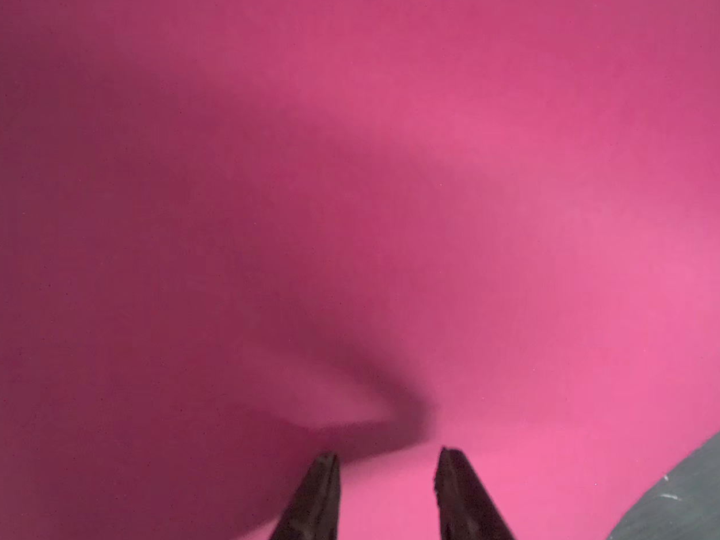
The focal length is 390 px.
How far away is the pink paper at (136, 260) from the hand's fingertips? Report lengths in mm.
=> 71
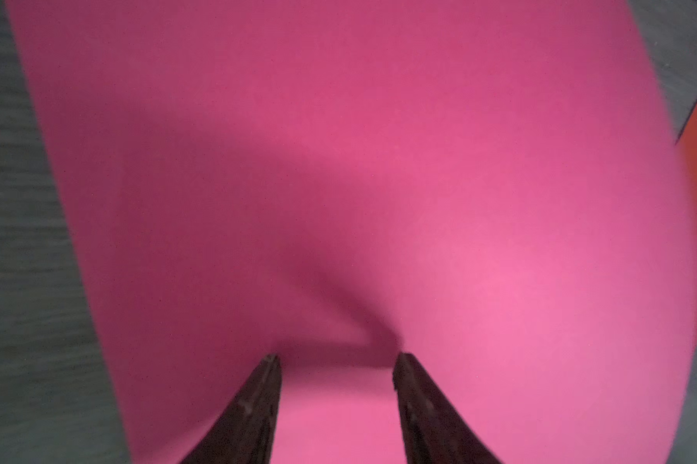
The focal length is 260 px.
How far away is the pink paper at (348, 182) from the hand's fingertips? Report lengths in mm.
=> 65
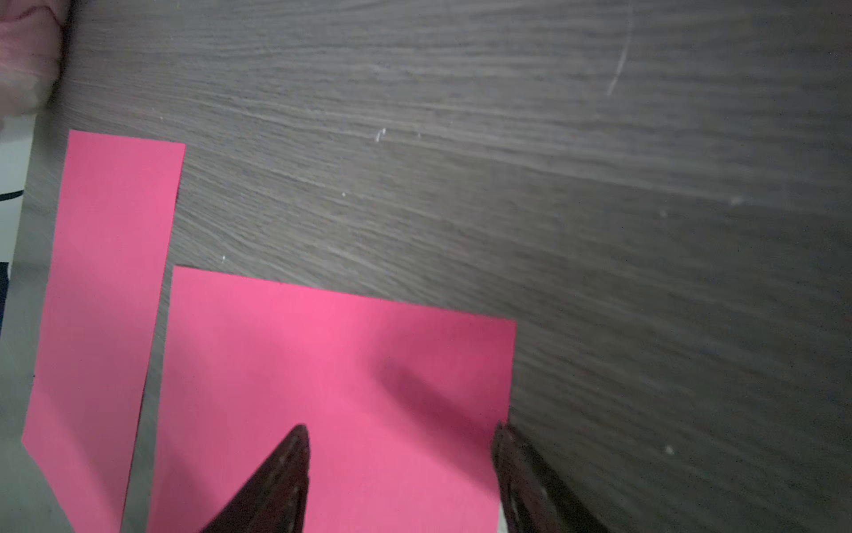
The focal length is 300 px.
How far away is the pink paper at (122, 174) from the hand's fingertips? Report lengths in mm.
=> 276
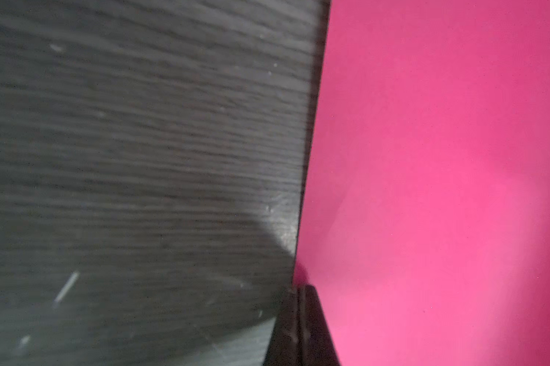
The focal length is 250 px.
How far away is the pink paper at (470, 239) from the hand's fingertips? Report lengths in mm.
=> 83
